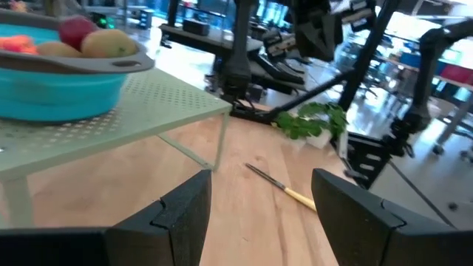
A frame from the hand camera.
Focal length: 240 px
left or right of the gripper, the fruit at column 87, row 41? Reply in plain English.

To line up with the fruit at column 87, row 41, the gripper must shift left.

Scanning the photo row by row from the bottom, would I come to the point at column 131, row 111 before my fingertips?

No.

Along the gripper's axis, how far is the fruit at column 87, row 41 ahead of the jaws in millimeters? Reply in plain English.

Only counting the approach direction, the fruit at column 87, row 41 is forward of the fingertip plane by 202 mm.

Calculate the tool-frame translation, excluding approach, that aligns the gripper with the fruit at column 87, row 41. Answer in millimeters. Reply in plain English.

In the gripper frame, pointing the fingers straight at the fruit at column 87, row 41 calls for a shift of 188 mm to the left and 65 mm up.

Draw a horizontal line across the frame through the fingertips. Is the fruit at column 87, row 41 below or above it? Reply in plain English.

In the frame, the fruit at column 87, row 41 is above the fingertips.

